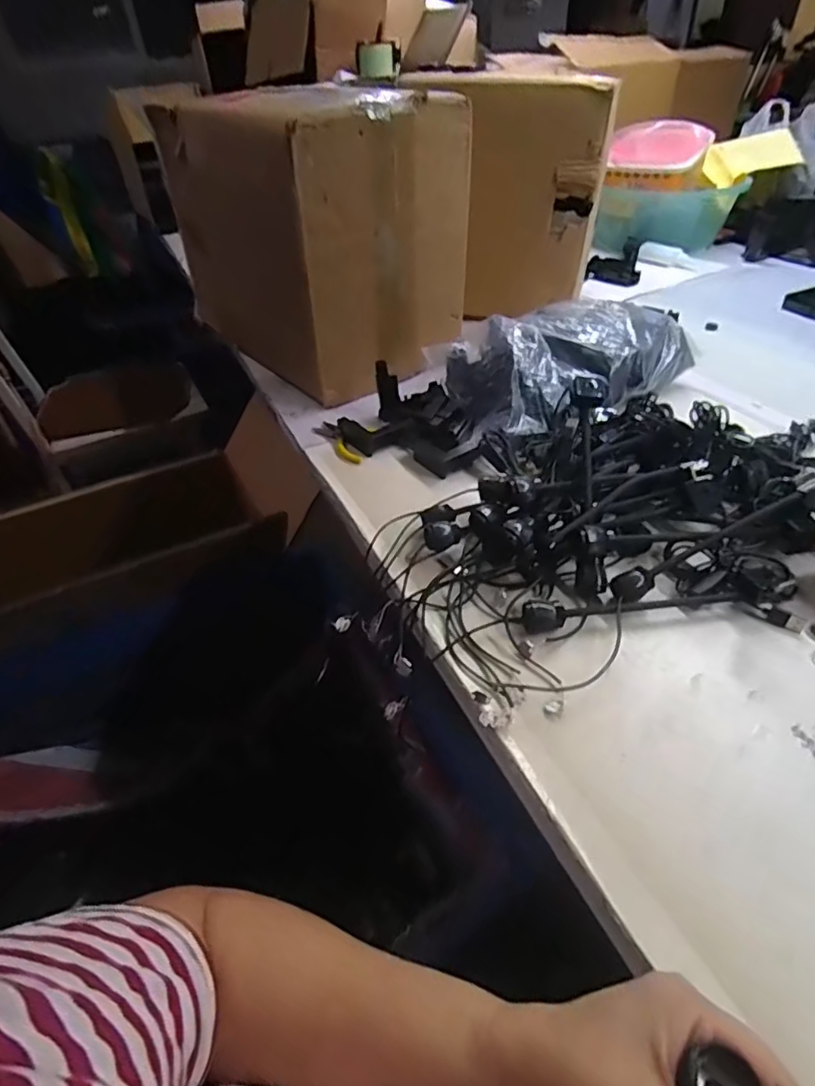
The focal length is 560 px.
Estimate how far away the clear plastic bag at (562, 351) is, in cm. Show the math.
Opposite edges: (444, 388), (688, 340)
True span ~ 34.8 cm
Span in pixels = sqrt((688 - 444)**2 + (388 - 340)**2) = 249 px
Distance = focal length * true span / span in pixels = 560 * 34.8 / 249 = 78.3 cm
